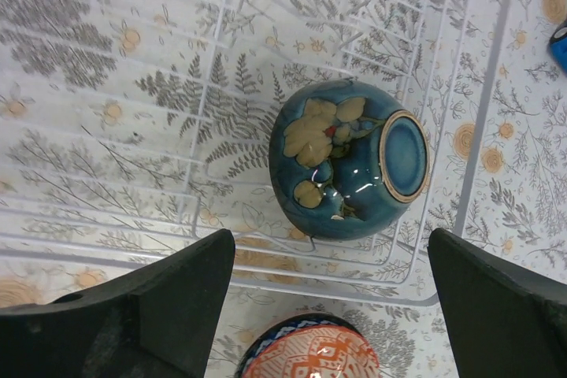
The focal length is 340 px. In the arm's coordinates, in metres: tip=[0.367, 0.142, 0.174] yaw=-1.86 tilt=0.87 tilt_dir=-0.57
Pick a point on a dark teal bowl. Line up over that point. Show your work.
Dark teal bowl: pixel (349, 149)
Spot straight below the gripper: (296, 216)
Error right in the picture ≈ 0.028 m
Error up in the picture ≈ 0.042 m
Picture right, in the arm's axes = (cos(yaw), sin(yaw)) = (cos(-1.86), sin(-1.86)) = (-0.285, -0.958)
Picture up, in the arm's axes = (-sin(yaw), cos(yaw)) = (0.958, -0.285)
Move = error right × picture right + error up × picture up = 0.028 × (-0.285, -0.958) + 0.042 × (0.958, -0.285) = (0.032, -0.039) m
Target = tip + move = (0.367, 0.142) + (0.032, -0.039) = (0.399, 0.103) m
Length of the move = √(0.032² + (-0.039)²) = 0.050 m
Lined up before the move (within 0.02 m)? 0.050 ≥ 0.02, so no
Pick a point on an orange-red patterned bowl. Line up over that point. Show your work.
Orange-red patterned bowl: pixel (323, 350)
Spot straight below the gripper: (296, 216)
Error right in the picture ≈ 0.023 m
Error up in the picture ≈ -0.103 m
Picture right, in the arm's axes = (cos(yaw), sin(yaw)) = (cos(-1.86), sin(-1.86)) = (-0.285, -0.958)
Picture up, in the arm's axes = (-sin(yaw), cos(yaw)) = (0.958, -0.285)
Move = error right × picture right + error up × picture up = 0.023 × (-0.285, -0.958) + (-0.103) × (0.958, -0.285) = (-0.105, 0.007) m
Target = tip + move = (0.367, 0.142) + (-0.105, 0.007) = (0.262, 0.149) m
Length of the move = √((-0.105)² + 0.007²) = 0.105 m
Lined up before the move (within 0.02 m)? 0.105 ≥ 0.02, so no
